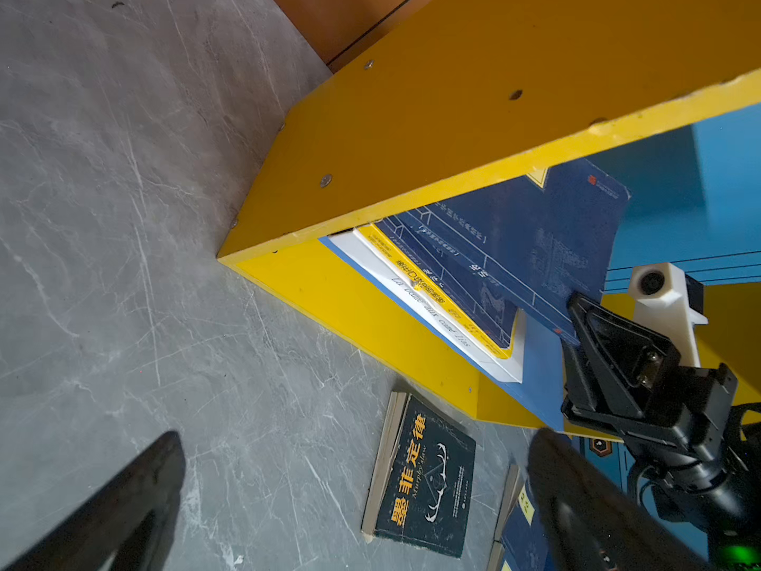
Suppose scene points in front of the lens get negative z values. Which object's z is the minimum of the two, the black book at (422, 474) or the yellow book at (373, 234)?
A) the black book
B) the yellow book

A

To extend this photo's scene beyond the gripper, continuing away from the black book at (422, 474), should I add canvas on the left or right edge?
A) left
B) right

A

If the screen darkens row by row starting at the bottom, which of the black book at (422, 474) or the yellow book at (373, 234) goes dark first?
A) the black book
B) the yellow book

A

